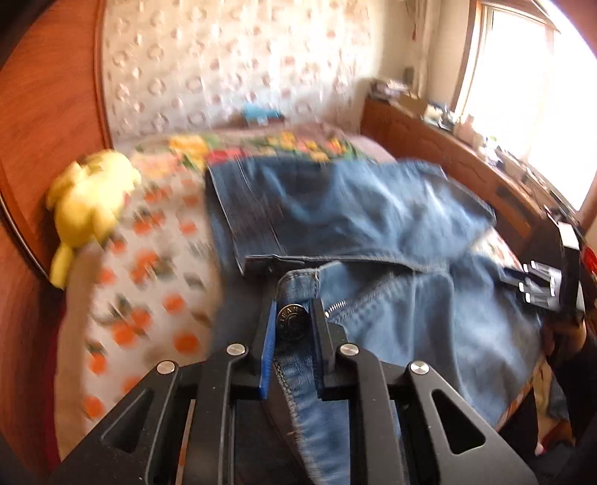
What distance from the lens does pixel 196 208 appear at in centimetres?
26.9

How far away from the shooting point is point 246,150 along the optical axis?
3.152 feet

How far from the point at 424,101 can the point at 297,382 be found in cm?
199.1

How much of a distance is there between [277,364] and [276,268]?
0.079 m

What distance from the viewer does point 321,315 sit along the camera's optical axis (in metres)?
0.106

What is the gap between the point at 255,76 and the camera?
141.7 centimetres

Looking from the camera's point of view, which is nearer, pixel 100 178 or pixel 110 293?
pixel 110 293

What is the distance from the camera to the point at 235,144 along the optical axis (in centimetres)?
99.5

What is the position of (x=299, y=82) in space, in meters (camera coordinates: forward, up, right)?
(1.537, 1.389, 0.051)

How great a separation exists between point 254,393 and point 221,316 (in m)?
0.120

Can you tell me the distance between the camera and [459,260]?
0.744ft

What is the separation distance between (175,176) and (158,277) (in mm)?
191

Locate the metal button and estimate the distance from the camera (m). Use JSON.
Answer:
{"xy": [293, 322], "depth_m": 0.127}

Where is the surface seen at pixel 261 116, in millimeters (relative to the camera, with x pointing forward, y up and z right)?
(1569, 1046, -244)

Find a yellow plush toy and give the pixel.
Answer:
[89,201]

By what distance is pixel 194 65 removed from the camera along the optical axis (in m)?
1.179

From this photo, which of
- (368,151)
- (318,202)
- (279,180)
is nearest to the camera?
(318,202)

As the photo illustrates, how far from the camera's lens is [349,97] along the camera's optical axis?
1712mm

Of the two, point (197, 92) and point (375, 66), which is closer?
point (197, 92)
